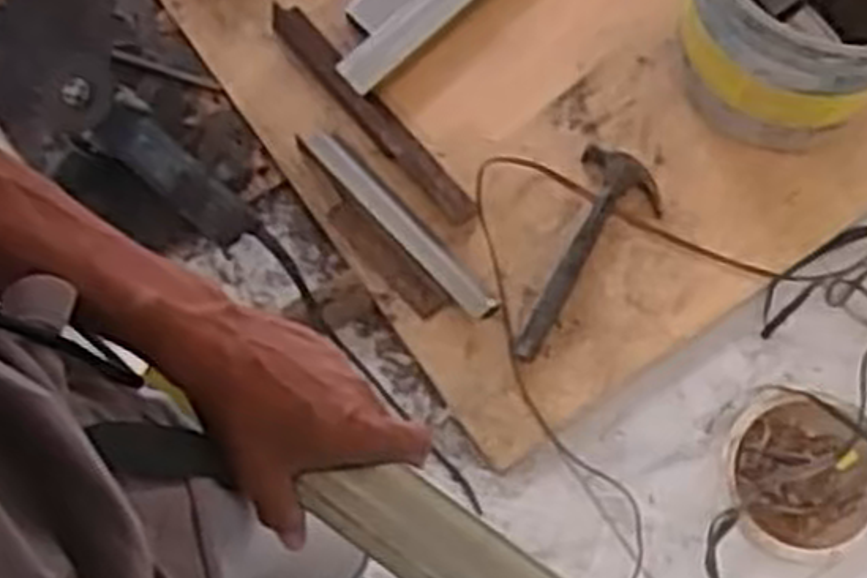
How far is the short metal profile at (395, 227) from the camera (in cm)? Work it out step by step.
Edge pixels: (308, 134), (490, 315)
Actual span ≈ 30.7 cm
Span in the image = √((490 − 308)² + (315 − 134)²) = 257 px
Focal length ≈ 1240 px
Distance from the camera = focal length × actual span / span in the image = 1240 × 30.7 / 257 = 148.1 cm
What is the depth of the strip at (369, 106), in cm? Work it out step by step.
Edge pixels: (272, 3), (469, 221)
Actual span ≈ 36.2 cm
Span in the image = √((469 − 272)² + (221 − 3)²) = 294 px
Distance from the camera = focal length × actual span / span in the image = 1240 × 36.2 / 294 = 152.7 cm
